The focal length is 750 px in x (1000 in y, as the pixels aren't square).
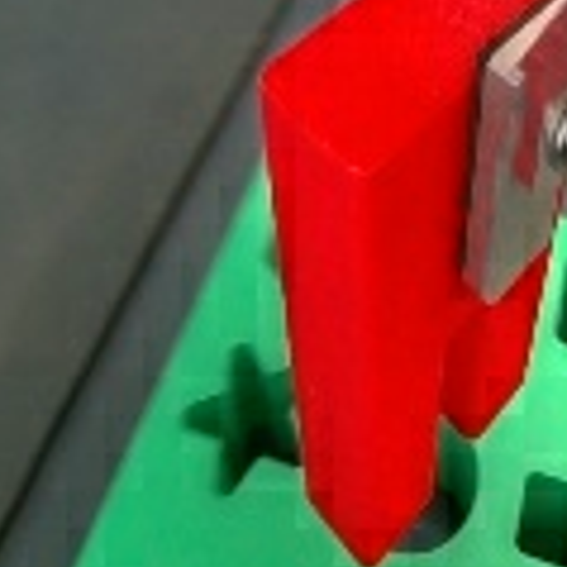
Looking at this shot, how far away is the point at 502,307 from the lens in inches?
6.59

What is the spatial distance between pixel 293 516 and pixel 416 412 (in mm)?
140

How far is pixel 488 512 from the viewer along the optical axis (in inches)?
10.58

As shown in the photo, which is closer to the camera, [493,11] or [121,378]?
[493,11]

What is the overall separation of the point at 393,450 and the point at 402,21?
6.5cm

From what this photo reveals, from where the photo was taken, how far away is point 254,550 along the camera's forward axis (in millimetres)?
277

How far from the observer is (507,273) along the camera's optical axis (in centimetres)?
13.4

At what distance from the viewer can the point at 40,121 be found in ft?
1.302

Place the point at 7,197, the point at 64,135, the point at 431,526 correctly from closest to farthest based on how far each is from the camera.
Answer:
1. the point at 431,526
2. the point at 7,197
3. the point at 64,135

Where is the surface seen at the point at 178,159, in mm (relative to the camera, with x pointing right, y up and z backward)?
(-60, 54, -460)

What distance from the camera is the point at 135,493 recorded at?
0.978ft

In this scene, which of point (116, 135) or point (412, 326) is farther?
point (116, 135)

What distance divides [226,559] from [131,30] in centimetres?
25.7

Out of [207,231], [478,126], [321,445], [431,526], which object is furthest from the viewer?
[207,231]

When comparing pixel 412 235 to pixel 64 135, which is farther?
pixel 64 135

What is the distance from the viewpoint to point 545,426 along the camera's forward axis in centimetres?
28.3

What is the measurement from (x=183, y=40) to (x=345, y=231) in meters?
0.380

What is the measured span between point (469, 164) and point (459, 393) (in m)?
0.074

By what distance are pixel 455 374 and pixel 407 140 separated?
0.274 feet

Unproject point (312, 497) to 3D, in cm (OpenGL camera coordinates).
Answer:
(0.7, -4.0, -18.4)

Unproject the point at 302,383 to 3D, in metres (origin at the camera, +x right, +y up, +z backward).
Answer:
(0.004, -0.016, -0.157)

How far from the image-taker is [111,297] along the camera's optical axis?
0.413 meters

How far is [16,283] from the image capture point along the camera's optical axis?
1.234 feet
